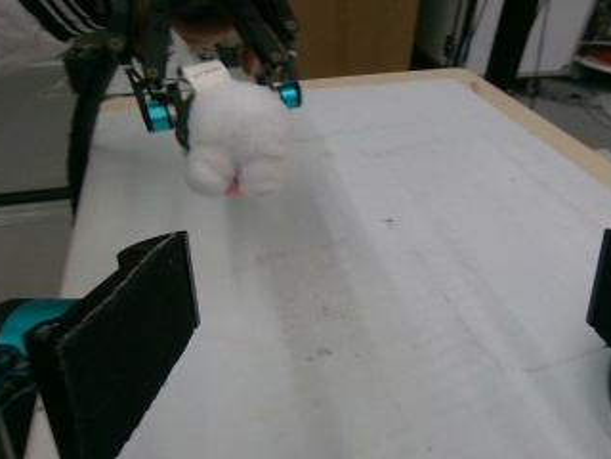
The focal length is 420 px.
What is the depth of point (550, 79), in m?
2.611
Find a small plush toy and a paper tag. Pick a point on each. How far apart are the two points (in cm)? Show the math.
Small plush toy: at (239, 123), depth ≈ 17.7 cm
Paper tag: at (209, 73), depth ≈ 18.8 cm
Difference across the image ≈ 3.0 cm
Depth difference = 18.8 - 17.7 = 1.1 cm
Straight-line distance = sqrt(difference across the image^2 + depth difference^2) = sqrt(3.0^2 + 1.1^2) = 3.2 cm
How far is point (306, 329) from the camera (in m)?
0.279
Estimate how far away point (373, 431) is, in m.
0.230
